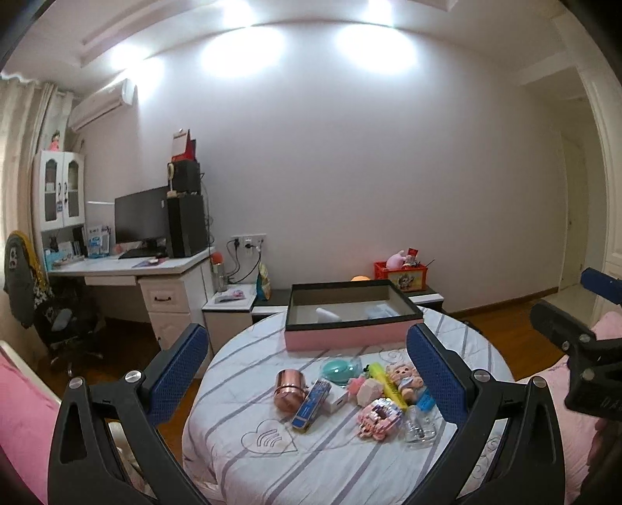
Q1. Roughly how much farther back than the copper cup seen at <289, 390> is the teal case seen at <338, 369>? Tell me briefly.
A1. The teal case seen at <338, 369> is farther by 58 millimetres.

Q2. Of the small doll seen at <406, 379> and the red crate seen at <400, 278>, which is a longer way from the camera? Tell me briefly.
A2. Probably the red crate.

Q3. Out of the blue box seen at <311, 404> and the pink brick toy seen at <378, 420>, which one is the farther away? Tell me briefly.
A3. Probably the blue box.

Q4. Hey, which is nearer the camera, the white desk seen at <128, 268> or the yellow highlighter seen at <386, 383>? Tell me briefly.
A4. Looks like the yellow highlighter.

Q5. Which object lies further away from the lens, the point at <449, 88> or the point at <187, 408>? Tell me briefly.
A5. The point at <449, 88> lies farther out.

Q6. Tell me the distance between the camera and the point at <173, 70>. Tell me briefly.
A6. The depth is 1301 millimetres.

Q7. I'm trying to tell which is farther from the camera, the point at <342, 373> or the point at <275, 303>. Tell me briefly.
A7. I think the point at <275, 303>.

